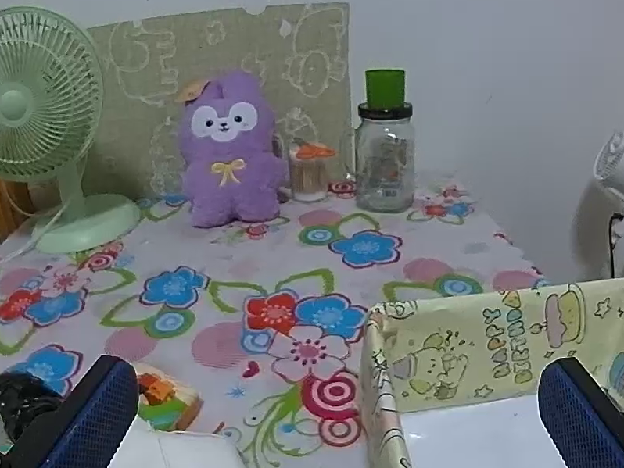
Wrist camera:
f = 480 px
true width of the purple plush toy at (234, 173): 12.6 cm
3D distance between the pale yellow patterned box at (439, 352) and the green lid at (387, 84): 39.7 cm
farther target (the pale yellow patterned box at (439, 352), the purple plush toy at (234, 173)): the purple plush toy
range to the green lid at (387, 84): 58.8 cm
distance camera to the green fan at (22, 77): 43.9 cm
